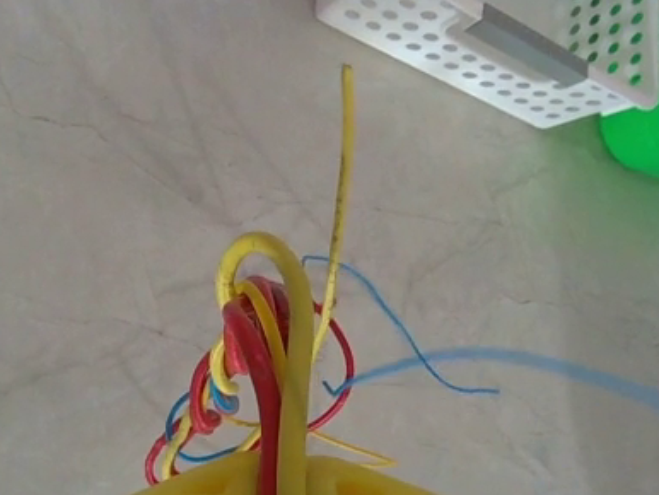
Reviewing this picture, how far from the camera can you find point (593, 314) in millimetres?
479

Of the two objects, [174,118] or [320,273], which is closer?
[174,118]

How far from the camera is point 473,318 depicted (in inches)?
16.51

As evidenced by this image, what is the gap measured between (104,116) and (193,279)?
0.089 m

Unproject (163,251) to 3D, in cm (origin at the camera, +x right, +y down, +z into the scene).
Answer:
(-8.1, 0.2, 32.0)

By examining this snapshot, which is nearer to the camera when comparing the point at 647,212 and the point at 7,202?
the point at 7,202

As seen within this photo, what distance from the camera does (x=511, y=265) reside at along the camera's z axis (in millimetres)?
444

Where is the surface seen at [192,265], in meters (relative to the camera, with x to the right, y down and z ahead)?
(-0.068, 0.009, 0.326)

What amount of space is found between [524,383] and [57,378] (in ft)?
0.936

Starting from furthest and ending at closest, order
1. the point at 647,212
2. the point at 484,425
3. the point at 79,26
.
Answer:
the point at 647,212 > the point at 484,425 > the point at 79,26

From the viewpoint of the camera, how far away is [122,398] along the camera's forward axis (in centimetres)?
29.8

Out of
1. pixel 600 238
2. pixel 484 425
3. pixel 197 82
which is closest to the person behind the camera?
pixel 197 82

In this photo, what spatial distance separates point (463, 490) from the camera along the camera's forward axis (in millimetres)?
394

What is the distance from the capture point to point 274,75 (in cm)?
36.9

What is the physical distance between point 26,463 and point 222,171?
0.164m

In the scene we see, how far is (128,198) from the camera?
314 mm

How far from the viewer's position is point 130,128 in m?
0.320

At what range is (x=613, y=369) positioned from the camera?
0.480m

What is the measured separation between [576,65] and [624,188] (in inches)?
6.98

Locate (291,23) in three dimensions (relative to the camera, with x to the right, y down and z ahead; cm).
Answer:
(-2.2, -12.8, 38.1)

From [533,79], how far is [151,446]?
0.971ft

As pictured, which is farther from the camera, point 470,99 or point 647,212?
point 647,212

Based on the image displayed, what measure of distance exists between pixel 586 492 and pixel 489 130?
0.244 metres
